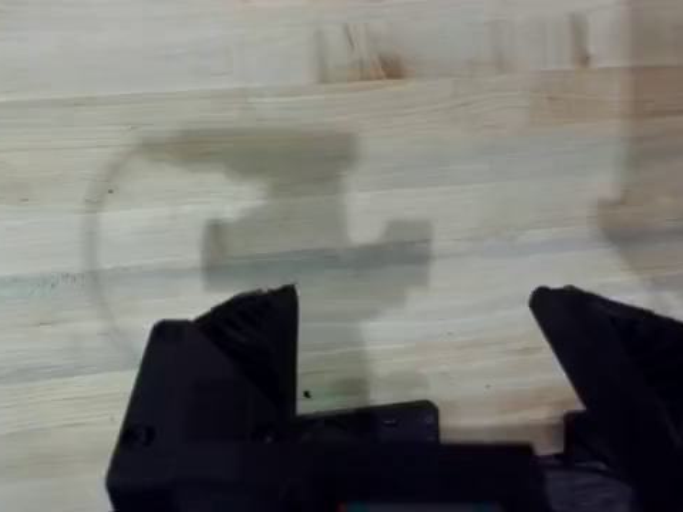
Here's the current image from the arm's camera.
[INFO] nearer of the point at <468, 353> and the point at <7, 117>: The point at <7, 117>.
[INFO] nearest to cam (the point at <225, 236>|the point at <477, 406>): The point at <225, 236>.
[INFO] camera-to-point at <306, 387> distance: 464 mm.
